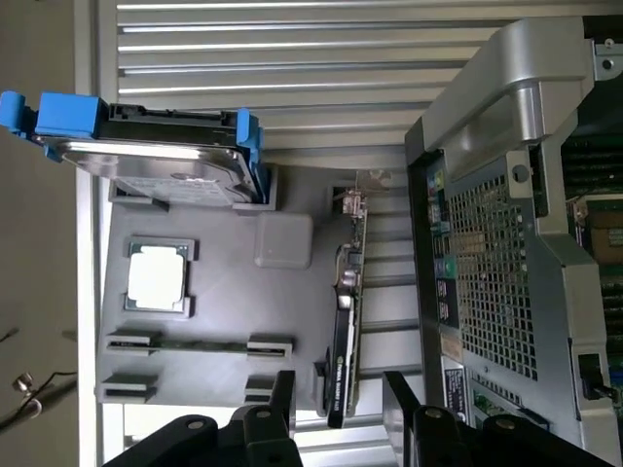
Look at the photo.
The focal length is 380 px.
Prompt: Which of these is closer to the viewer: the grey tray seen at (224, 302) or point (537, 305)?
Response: point (537, 305)

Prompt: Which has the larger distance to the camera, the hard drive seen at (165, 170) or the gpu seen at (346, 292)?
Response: the gpu

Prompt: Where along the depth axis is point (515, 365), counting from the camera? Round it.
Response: about 22 centimeters

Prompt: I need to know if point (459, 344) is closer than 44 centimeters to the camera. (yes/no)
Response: yes

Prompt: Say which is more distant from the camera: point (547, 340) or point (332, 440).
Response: point (332, 440)

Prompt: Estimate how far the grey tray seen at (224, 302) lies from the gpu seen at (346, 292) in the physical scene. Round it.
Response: about 12 centimeters

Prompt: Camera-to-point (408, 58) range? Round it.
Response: about 36 centimeters

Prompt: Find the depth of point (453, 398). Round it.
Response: about 31 centimeters

